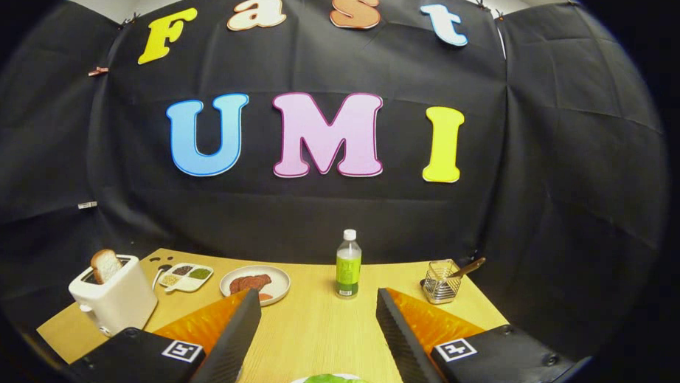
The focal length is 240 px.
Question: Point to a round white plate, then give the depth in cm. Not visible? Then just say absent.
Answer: (281, 279), 64.2 centimeters

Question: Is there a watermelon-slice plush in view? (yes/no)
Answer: No

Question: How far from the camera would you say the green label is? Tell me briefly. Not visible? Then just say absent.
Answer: The camera depth at the green label is 54.8 centimeters.

